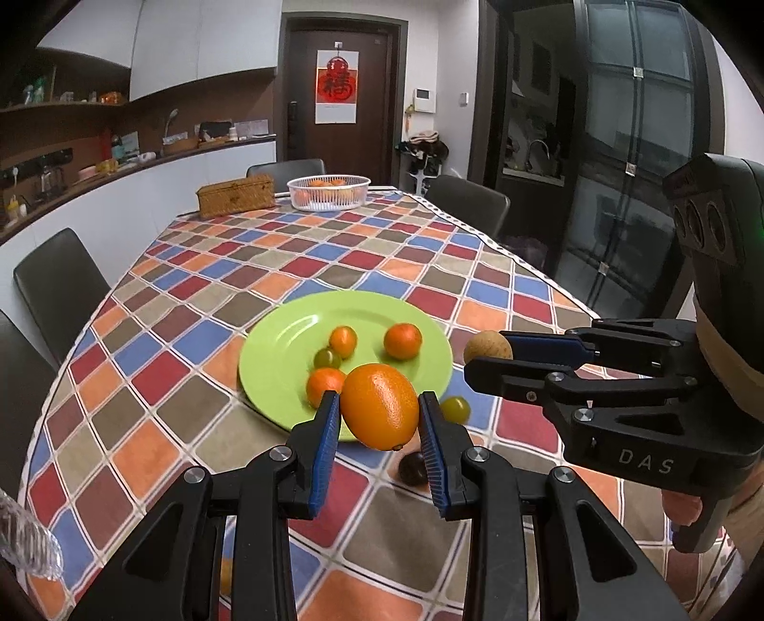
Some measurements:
Would a 20 mm slot accommodate the orange at (377, 400) widthwise?
No
hey which is further back, the green plate at (280, 350) or the wicker box at (253, 192)
Reply in plain English.
The wicker box sits farther back.
So how far away from us is the green fruit at (454, 408) in this picture? Reply in plain English.
Close to 240 mm.
I'd like the distance from the camera to the orange at (377, 400). Reply in plain English.
110 mm.
Tell me the distance from the camera to the white basket at (343, 197). Reply in plain English.
Around 794 mm.
